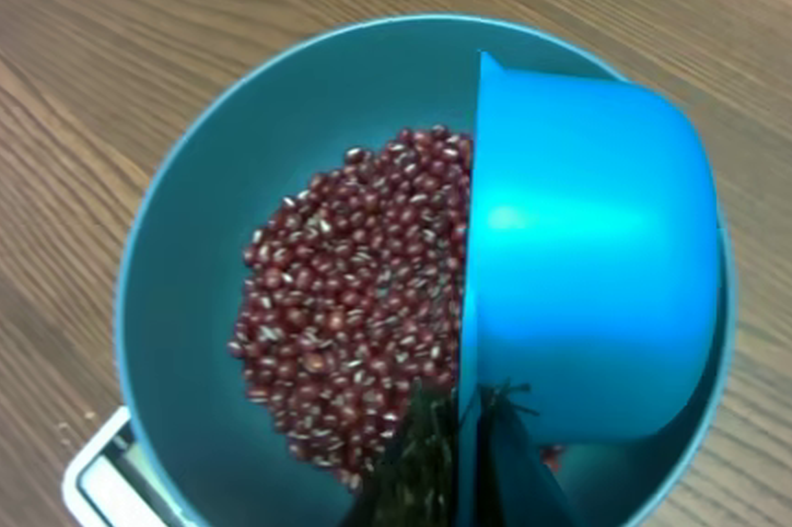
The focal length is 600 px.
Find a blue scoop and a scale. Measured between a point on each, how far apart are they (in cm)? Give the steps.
Blue scoop: at (594, 268), depth ≈ 9.5 cm
Scale: at (122, 507), depth ≈ 21.5 cm
Gap in the image plane ≈ 17.8 cm
Depth gap = 21.5 − 9.5 = 12.0 cm
Distance = √(gap in the image plane² + depth gap²) = √(17.8² + 12.0²) = 21.5 cm
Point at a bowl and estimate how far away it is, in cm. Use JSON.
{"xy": [376, 78], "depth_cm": 21.3}
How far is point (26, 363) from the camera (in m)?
0.25
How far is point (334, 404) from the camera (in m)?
0.20
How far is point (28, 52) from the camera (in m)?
0.32
